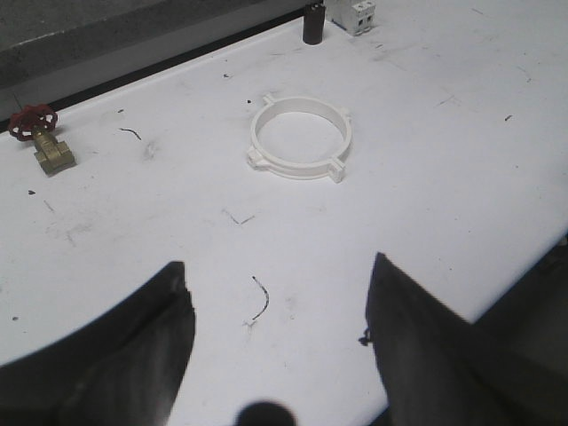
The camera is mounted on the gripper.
Tell me the distance between the camera and the surface at column 139, row 28. Answer in a sentence.
Answer: The depth is 53.9 centimetres.
How much further from the camera does the surface at column 287, row 88 appear to be than the surface at column 130, row 303? Tell me briefly.
Answer: By about 49.9 centimetres.
Give me the range from the camera to the surface at column 322, row 93. Answer in a sentence.
Answer: That's 58.2 centimetres.
what is distance of the surface at column 460, row 82 to the camera
Tell me briefly.
Answer: Somewhere near 60.3 centimetres.
what is distance of the surface at column 206, row 120 to the camera
Tell me briefly.
Answer: Depth: 54.1 centimetres.
Depth to the surface at column 395, row 38, please. Tell me briefly.
Answer: Estimated at 67.1 centimetres.
Checking: how far is the surface at column 287, row 88 from the surface at column 395, row 38? Tell me briefly.
Answer: 20.9 centimetres
